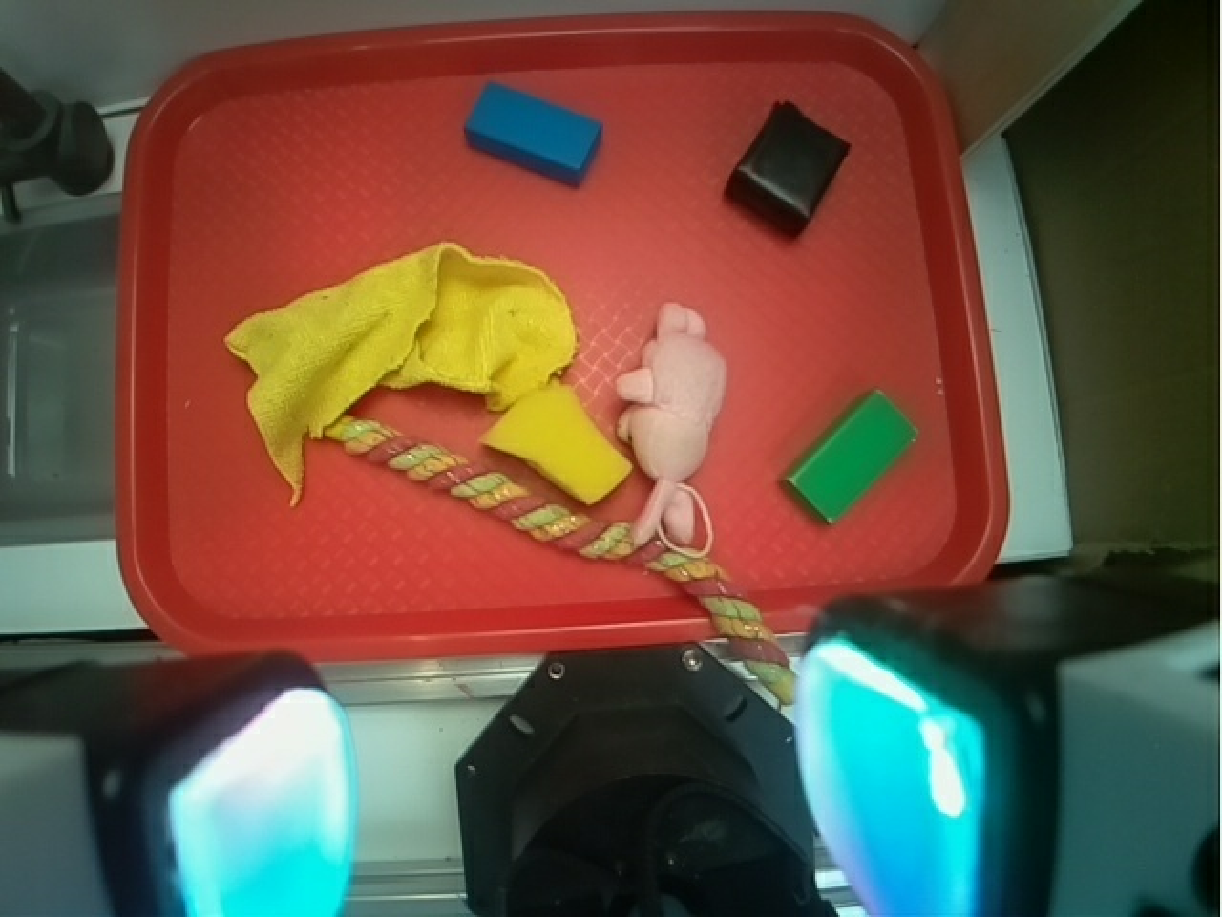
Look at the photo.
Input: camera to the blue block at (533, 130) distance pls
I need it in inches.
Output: 11.5 inches
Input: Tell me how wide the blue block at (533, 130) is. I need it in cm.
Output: 3.4 centimetres
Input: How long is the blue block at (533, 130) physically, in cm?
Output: 6.1 centimetres
